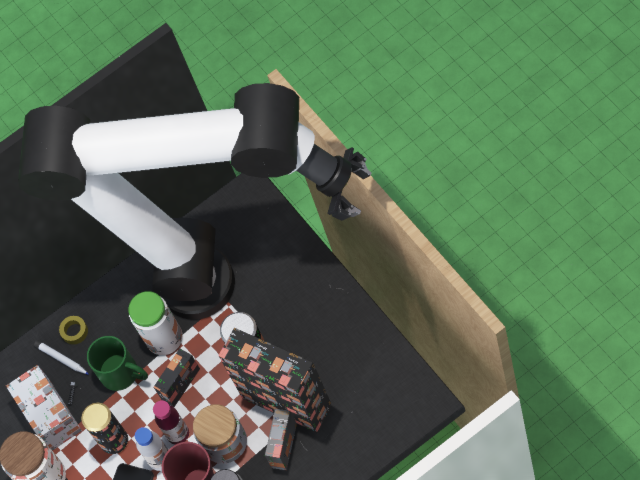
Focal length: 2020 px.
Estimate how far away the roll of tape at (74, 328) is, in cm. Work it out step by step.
Actual span ≈ 4.8 cm
Endpoints: (63, 337), (84, 322)
Apparent span = √((84 − 63)² + (337 − 322)²) = 26 px
Depth = focal length × actual span ÷ apparent span = 2020 × 4.8 ÷ 26 = 372.9 cm
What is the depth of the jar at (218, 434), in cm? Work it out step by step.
Actual span ≈ 7.6 cm
Endpoints: (202, 445), (238, 421)
Apparent span = √((238 − 202)² + (445 − 421)²) = 43 px
Depth = focal length × actual span ÷ apparent span = 2020 × 7.6 ÷ 43 = 357.0 cm
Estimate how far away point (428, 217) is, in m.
4.630
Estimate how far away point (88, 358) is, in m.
3.618
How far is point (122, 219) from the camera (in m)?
3.405
